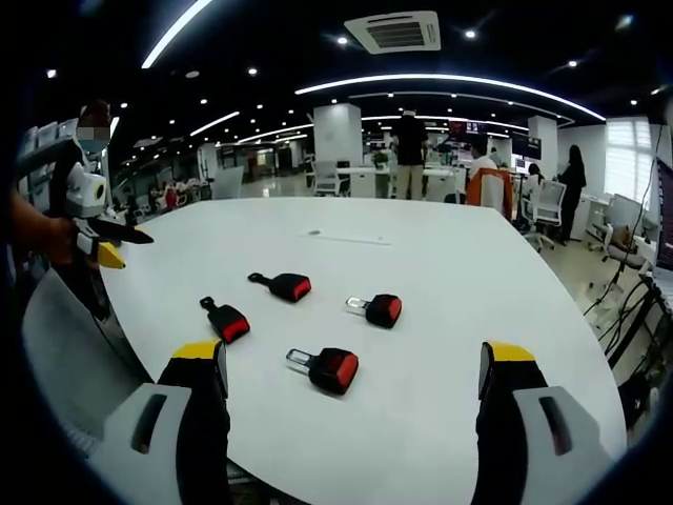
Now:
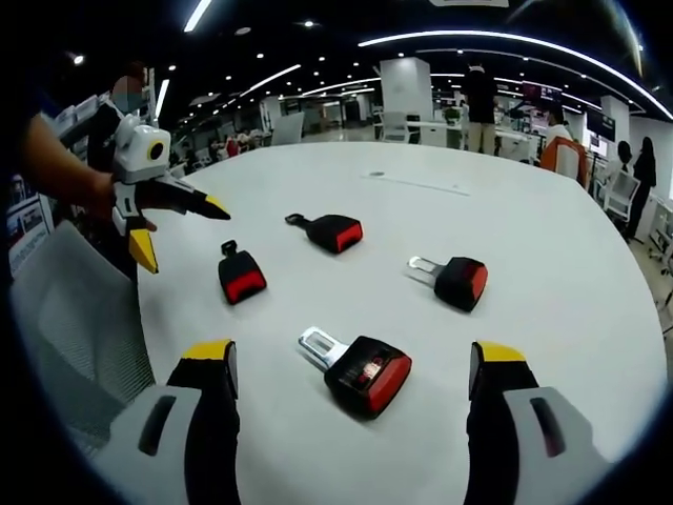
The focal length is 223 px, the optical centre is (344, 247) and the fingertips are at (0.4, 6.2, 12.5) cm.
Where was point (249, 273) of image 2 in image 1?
[237, 320]
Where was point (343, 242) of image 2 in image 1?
[298, 293]
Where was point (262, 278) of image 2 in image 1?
[246, 323]
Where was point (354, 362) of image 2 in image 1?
[325, 361]
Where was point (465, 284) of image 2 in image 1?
[385, 311]
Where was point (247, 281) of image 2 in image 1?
[236, 326]
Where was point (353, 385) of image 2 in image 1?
[328, 372]
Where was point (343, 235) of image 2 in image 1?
[297, 288]
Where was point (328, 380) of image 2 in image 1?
[311, 375]
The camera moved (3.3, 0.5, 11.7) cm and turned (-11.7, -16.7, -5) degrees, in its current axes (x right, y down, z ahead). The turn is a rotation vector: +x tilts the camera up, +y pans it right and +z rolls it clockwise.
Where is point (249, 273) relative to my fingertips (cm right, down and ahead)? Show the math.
Match in image 1: (237, 320)
Lens distortion: too large to triangulate
Estimated depth ≈ 23.3 cm
Right of the camera ≈ -10.6 cm
Down from the camera ≈ 2.9 cm
From the fingertips = (right, down, depth) − fingertips = (-10.6, 2.9, 23.3) − (0.4, 6.2, 12.5) = (-11.0, -3.3, 10.8) cm
If I closed now, would that point be between the fingertips? no
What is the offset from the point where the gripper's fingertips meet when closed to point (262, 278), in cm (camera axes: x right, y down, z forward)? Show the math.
Match in image 1: (246, 323)
Lens distortion: too large to triangulate
Estimated depth ≈ 24.0 cm
Right of the camera ≈ -9.3 cm
Down from the camera ≈ 3.6 cm
From the fingertips = (right, down, depth) − fingertips = (-9.3, 3.6, 24.0) − (0.4, 6.2, 12.5) = (-9.7, -2.6, 11.5) cm
If I closed now, would that point be between the fingertips? no
